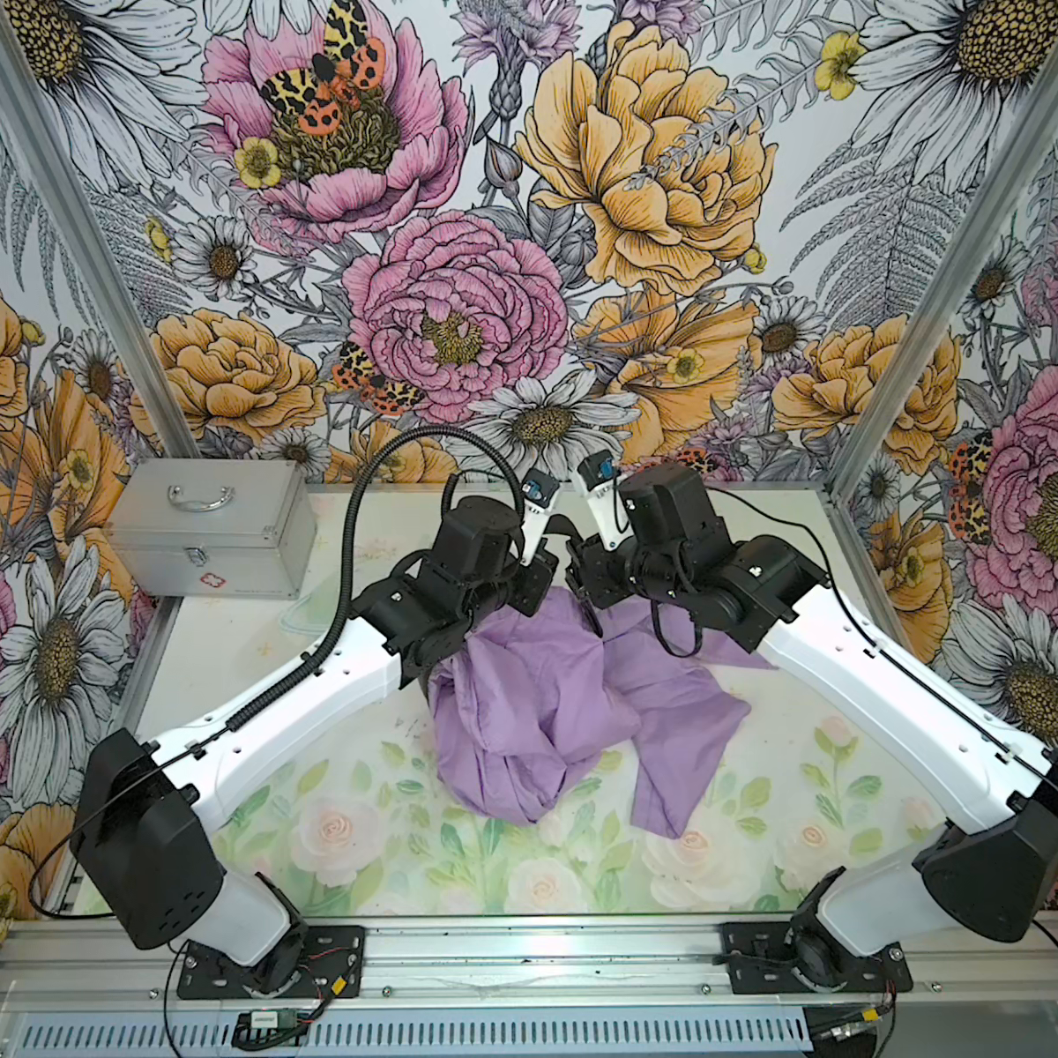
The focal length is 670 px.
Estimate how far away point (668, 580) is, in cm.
57.7
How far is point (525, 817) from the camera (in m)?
0.811
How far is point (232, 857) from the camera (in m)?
0.829
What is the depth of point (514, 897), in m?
0.802
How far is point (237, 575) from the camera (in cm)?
103.6
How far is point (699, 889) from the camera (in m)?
0.810
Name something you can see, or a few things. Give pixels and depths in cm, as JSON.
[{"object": "silver metal case", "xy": [212, 527], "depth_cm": 97.0}]
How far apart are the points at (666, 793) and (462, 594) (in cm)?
46.9
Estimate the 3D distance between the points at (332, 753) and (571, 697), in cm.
34.1
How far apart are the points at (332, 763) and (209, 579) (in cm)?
35.8
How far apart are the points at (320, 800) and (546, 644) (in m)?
0.361
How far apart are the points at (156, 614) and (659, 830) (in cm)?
85.8
